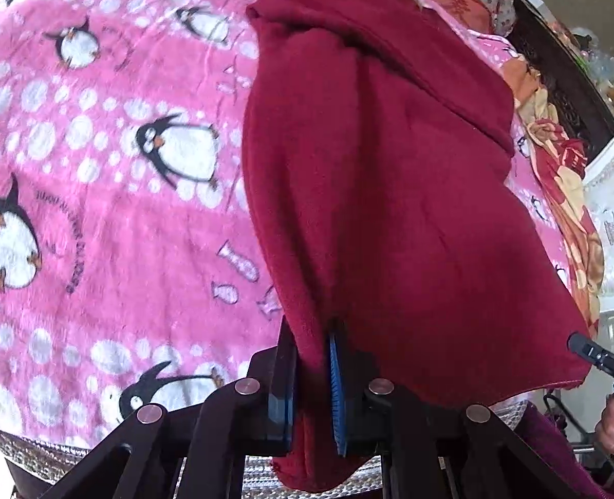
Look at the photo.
Q: distance between the dark red garment located at (x=380, y=183) and the spot at pixel (x=122, y=394)? Reply in plain English.
The 3D distance between the dark red garment located at (x=380, y=183) and the spot at pixel (x=122, y=394) comes to 7.8 inches.
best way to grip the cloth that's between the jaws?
pinch a fold, keep it loose
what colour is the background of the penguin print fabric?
pink
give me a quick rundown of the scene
A black gripper is closing on a fold of soft fabric laid over a printed sheet with penguins, fish and pale spots. A patterned cloth lies along the right side, and part of a hand and another dark tool tip show at the right edge. The surface looks like a bed with a decorative trim along the near edge.
Distance, the spot at pixel (x=216, y=327) to the bed located at (x=57, y=203)? Reply in plain English.
A string stretched from the spot at pixel (x=216, y=327) to the bed located at (x=57, y=203) would measure 4.2 inches.
